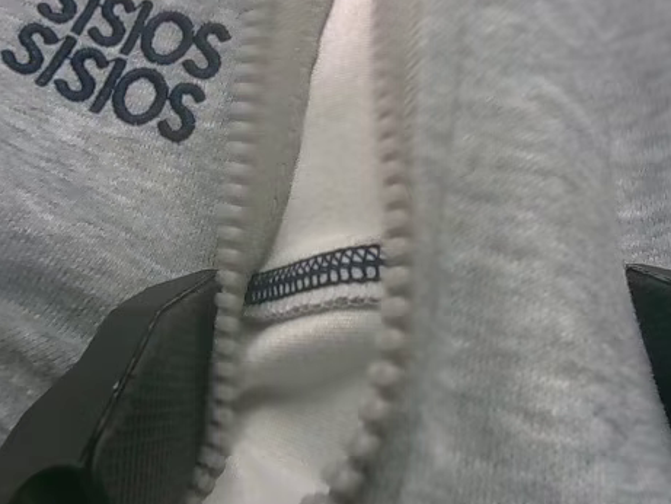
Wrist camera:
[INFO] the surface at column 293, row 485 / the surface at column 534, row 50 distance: 3 in
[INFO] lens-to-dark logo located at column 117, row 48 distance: 5 in
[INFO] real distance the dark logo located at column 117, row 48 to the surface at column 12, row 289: 2 in
